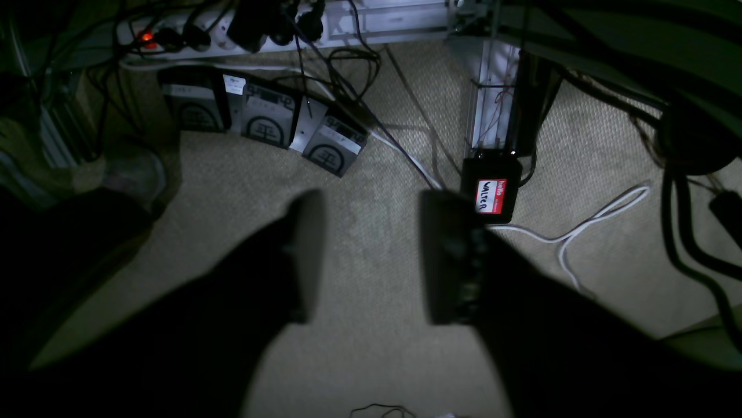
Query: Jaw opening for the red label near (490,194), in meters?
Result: 0.053
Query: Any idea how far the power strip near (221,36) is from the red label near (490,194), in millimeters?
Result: 486
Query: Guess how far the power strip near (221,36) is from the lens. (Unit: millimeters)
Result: 434
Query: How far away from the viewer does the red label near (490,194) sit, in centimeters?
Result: 56.4
